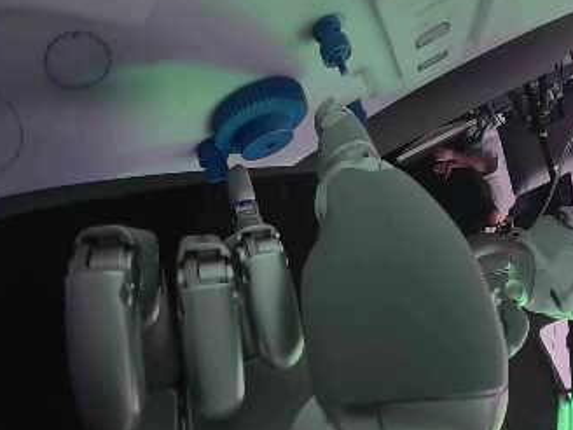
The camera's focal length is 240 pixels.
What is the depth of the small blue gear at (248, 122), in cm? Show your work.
Physical size ~ 5.5 cm
Endpoints: (214, 134), (307, 103)
Size in the image = sqrt((307 - 214)**2 + (134 - 103)**2) = 98 px
Depth = focal length * physical size / size in the image = 240 * 5.5 / 98 = 13.5 cm
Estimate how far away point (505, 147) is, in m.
1.033
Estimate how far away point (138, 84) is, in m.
0.075
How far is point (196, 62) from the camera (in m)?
0.082
